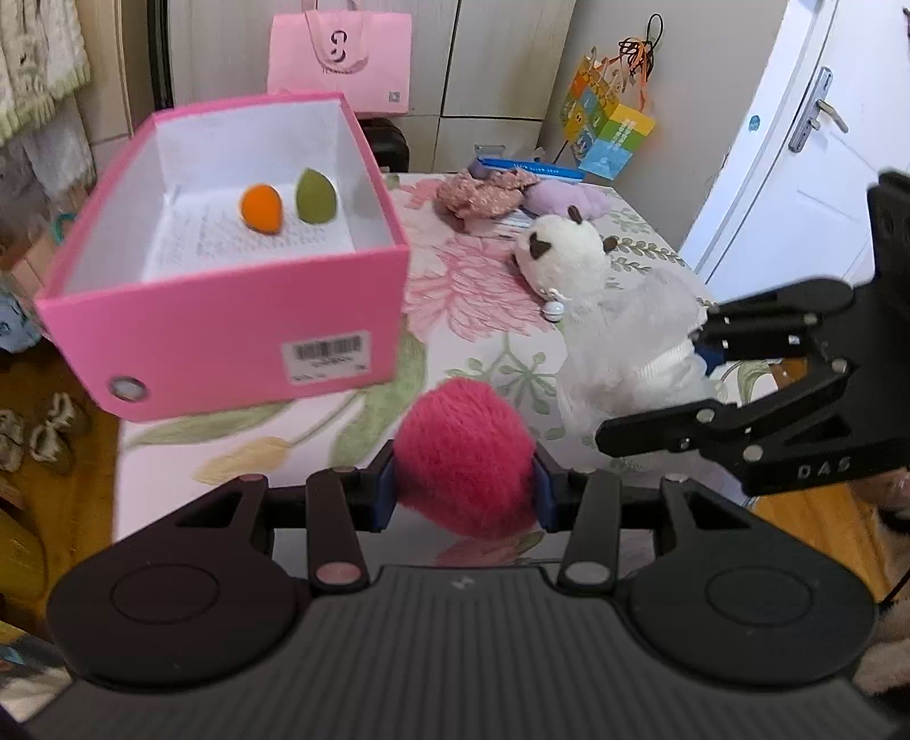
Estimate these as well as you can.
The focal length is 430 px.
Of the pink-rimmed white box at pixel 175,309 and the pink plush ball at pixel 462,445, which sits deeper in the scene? The pink-rimmed white box is more distant.
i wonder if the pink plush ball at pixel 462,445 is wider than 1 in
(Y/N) Y.
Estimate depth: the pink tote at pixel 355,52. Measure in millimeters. Estimated at 725 mm.
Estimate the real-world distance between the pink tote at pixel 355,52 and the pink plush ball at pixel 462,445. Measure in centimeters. Close to 92.4 cm.
